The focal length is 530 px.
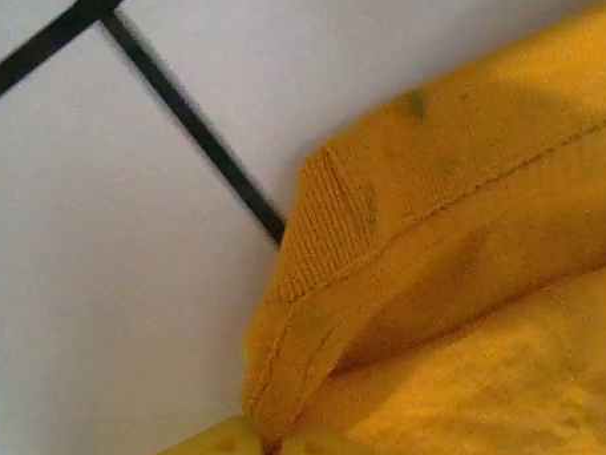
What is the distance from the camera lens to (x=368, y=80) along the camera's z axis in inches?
3.72

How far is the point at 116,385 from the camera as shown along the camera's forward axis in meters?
0.087

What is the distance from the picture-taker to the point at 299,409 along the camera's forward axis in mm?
88

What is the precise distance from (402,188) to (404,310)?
22 millimetres

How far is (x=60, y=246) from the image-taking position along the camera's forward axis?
3.24 inches

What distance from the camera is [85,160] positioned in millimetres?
82

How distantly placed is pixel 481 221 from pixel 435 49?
32 mm

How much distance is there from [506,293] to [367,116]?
0.043 meters

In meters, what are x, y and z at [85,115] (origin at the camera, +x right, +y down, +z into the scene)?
(-0.034, -0.018, 0.082)

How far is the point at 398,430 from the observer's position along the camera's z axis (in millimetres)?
99

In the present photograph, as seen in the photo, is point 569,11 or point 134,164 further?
point 569,11

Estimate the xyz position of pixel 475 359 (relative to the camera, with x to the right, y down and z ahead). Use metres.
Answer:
(0.032, 0.025, 0.100)

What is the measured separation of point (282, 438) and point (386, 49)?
68mm

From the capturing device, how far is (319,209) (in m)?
0.090

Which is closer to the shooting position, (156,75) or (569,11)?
(156,75)

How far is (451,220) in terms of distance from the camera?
9.4cm

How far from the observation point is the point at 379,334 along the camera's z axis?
0.314ft

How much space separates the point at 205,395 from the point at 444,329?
46 millimetres

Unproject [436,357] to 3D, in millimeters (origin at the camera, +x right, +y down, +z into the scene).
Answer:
(25, 24, 98)
